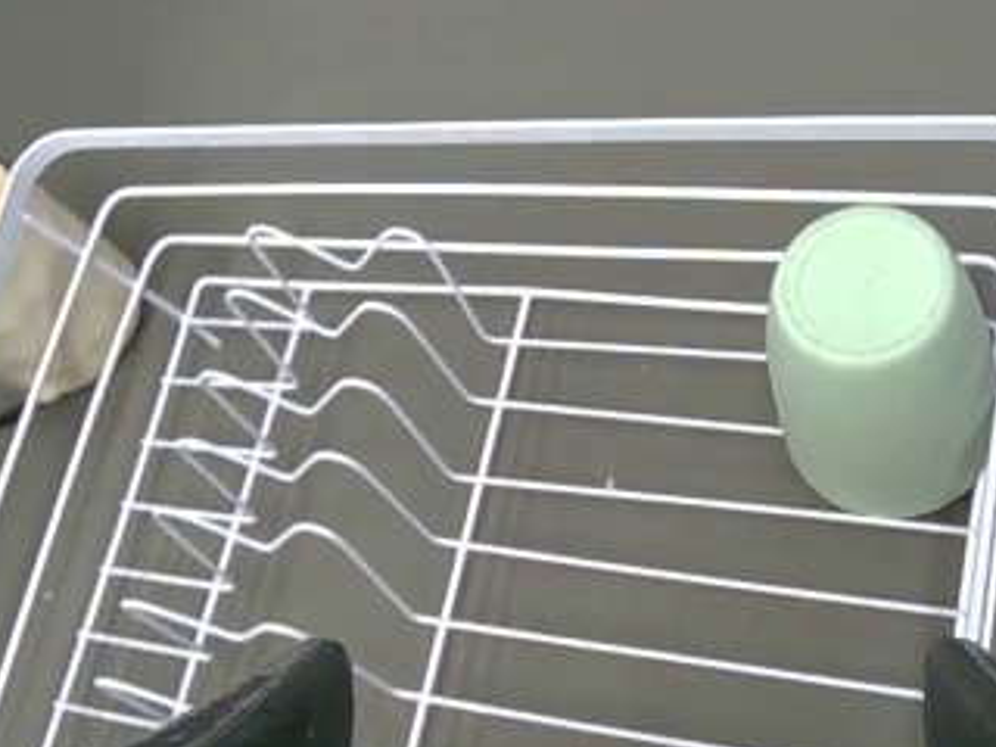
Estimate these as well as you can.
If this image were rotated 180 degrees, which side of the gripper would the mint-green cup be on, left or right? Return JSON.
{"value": "left"}
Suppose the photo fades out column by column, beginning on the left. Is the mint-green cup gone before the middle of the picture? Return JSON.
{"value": "no"}
